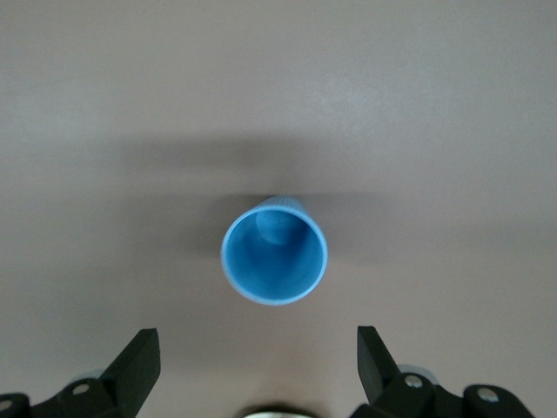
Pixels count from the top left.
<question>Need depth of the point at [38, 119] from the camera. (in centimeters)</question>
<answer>35.2 centimeters</answer>
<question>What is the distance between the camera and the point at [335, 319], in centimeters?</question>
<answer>39.0 centimeters</answer>
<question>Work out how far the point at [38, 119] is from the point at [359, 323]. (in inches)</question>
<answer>16.4 inches</answer>
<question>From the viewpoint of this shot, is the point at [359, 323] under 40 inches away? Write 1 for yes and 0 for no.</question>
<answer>1</answer>
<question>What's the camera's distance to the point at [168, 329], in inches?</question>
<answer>16.0 inches</answer>
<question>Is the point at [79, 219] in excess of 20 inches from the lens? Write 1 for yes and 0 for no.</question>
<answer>0</answer>
